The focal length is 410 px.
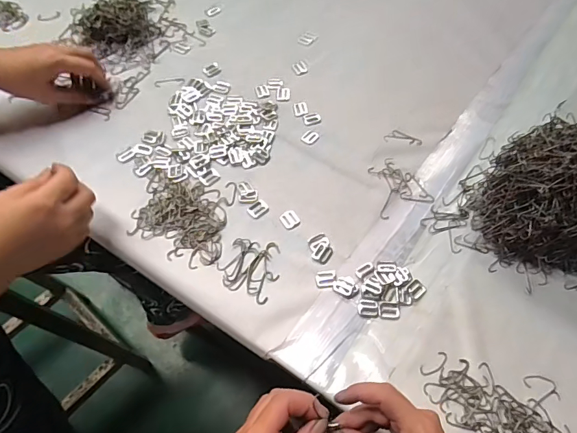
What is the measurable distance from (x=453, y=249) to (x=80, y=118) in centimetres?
50.8

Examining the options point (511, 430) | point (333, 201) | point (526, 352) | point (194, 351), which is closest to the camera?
point (511, 430)

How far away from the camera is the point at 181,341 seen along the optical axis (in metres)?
1.241

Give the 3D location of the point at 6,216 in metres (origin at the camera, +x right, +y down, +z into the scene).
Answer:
(-0.241, 0.002, 0.393)

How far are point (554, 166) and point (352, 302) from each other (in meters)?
0.253

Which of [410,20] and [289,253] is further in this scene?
[410,20]

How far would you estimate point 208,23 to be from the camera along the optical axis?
677 mm

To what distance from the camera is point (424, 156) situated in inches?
20.79

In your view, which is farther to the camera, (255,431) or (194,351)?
(194,351)

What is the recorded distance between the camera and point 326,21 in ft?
2.192

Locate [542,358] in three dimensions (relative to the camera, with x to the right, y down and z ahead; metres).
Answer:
(0.264, 0.147, 0.390)

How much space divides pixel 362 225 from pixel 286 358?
6.85 inches

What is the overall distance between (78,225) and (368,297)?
308 millimetres

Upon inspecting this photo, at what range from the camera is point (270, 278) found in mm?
456

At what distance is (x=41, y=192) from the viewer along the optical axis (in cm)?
41.4

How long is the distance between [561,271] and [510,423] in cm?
18.4

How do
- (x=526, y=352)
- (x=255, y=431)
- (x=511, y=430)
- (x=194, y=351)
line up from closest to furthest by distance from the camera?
(x=255, y=431) → (x=511, y=430) → (x=526, y=352) → (x=194, y=351)

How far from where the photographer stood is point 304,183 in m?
0.516

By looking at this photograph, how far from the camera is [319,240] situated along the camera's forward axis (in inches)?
18.61

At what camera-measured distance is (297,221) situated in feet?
1.608

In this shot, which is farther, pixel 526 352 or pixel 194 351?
pixel 194 351

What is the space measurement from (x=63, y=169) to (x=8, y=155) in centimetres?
15.8

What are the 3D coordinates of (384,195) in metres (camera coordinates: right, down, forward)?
(0.119, -0.024, 0.496)
